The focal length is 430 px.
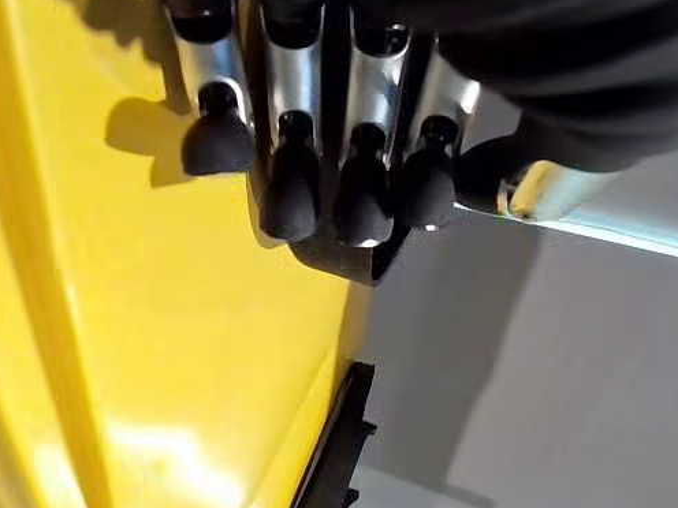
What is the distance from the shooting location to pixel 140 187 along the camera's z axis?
10.8cm

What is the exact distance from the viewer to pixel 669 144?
0.211 ft

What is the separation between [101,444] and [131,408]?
0.012m

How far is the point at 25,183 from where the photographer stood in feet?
0.276

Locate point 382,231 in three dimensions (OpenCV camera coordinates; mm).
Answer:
(11, -6, 108)

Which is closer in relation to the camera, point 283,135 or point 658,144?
point 658,144

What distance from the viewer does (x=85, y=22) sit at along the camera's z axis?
8.2 cm

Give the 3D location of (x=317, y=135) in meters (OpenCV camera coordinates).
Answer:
(-0.006, -0.031, 0.115)

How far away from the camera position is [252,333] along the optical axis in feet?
0.649

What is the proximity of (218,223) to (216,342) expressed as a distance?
52mm

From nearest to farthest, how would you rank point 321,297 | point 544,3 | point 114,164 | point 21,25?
point 544,3 → point 21,25 → point 114,164 → point 321,297

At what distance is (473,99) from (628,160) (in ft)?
0.111

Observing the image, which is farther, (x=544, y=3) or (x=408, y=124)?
(x=408, y=124)

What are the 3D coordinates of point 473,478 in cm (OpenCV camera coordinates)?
(27.5, 46.4, 86.4)

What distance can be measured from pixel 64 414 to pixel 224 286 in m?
0.068

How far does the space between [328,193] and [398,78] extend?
0.141 ft

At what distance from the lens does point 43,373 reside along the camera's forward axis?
0.098 metres

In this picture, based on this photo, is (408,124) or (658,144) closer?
(658,144)

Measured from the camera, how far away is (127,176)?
103mm

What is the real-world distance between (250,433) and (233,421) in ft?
0.115

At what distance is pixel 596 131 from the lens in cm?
6.5

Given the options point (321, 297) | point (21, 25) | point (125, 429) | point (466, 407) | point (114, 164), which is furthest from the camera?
point (466, 407)

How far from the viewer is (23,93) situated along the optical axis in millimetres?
78
